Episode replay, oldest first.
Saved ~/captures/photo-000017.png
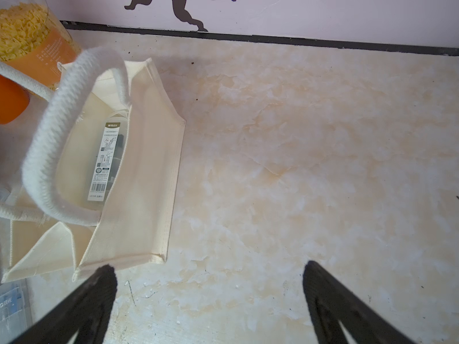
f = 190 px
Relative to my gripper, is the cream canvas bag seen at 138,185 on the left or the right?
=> left
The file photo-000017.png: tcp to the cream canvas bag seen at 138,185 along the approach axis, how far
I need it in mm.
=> 138 millimeters
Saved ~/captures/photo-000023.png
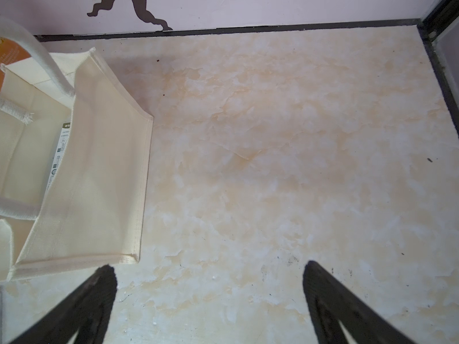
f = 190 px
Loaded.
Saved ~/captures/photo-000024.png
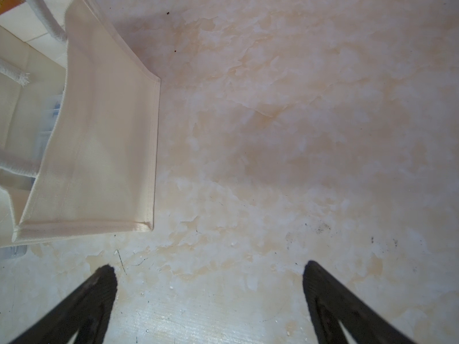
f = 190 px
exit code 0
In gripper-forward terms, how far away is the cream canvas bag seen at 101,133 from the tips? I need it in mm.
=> 140 millimeters
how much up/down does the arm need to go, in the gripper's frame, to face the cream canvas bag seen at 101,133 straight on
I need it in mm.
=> up: 24 millimeters
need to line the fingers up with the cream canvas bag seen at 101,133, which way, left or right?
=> left
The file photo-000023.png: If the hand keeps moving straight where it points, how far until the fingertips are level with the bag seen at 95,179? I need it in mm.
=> 134 millimeters
